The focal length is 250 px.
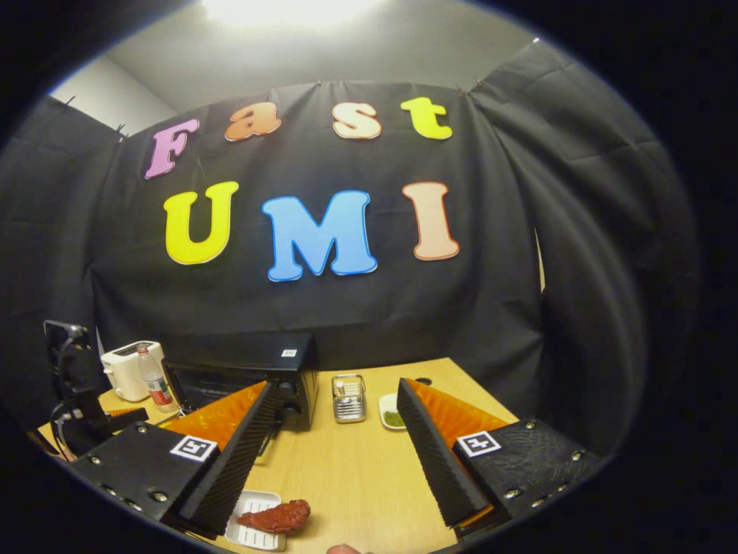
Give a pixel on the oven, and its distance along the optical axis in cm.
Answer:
(250, 377), 38.6 cm

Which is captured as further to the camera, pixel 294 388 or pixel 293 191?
pixel 293 191

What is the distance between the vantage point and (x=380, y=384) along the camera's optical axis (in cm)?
62.8

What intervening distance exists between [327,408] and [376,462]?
22.9cm

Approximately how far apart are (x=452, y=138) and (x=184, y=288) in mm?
1202

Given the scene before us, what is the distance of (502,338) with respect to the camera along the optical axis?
2.540ft

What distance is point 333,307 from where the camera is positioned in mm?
748

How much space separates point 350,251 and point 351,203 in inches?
7.05

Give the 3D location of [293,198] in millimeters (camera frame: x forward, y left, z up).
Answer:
(733, 236, 291)

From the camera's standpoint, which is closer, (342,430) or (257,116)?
(342,430)

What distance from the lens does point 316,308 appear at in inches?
29.22

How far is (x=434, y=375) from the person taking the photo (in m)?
0.649

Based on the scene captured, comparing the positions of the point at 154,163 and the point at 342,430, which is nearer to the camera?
the point at 342,430

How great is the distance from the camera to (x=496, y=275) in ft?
2.579

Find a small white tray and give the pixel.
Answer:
[264,541]

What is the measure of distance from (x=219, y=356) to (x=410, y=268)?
608 millimetres

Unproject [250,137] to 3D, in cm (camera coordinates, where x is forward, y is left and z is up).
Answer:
(71.0, 41.4, 60.3)

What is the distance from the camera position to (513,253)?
30.86 inches

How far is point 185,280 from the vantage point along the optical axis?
680 millimetres
